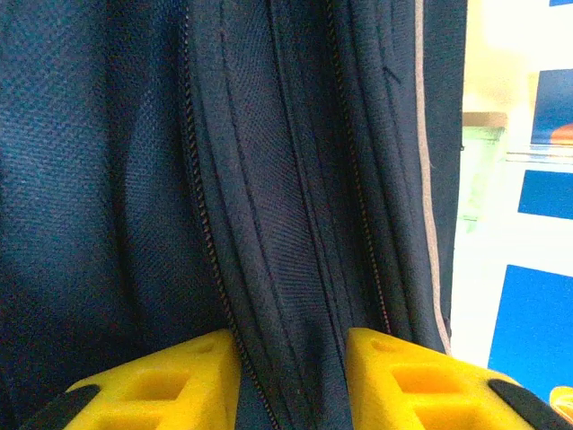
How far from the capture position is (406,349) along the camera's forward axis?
0.076 m

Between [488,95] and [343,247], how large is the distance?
0.651m

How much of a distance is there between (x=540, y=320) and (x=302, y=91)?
0.804 metres

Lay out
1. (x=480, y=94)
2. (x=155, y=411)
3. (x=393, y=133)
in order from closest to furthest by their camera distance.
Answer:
(x=155, y=411), (x=393, y=133), (x=480, y=94)

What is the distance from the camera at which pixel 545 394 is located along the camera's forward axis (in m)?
0.644

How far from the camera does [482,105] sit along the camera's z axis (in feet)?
2.102

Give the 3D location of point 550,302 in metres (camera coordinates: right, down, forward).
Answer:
(0.513, 0.169, 0.677)

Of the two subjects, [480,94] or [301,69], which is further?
[480,94]

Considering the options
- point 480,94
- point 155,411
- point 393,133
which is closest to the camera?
point 155,411

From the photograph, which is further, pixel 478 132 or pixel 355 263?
pixel 478 132

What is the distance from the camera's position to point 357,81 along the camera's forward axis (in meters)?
0.079

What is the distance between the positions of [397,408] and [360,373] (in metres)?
0.019

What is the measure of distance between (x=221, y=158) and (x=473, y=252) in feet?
1.929

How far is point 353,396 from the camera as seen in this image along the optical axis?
8.4 cm

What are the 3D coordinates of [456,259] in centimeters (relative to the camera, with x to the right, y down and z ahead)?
(27.8, 7.3, 57.3)

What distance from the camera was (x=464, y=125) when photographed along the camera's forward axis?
0.649m

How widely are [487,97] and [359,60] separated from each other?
65.9 cm

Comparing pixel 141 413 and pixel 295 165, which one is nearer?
pixel 141 413

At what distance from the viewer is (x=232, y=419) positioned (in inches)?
3.25

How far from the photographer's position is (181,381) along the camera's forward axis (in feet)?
0.234

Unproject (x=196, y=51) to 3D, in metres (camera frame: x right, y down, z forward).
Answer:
(-0.017, -0.031, 0.066)

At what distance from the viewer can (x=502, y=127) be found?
0.605m
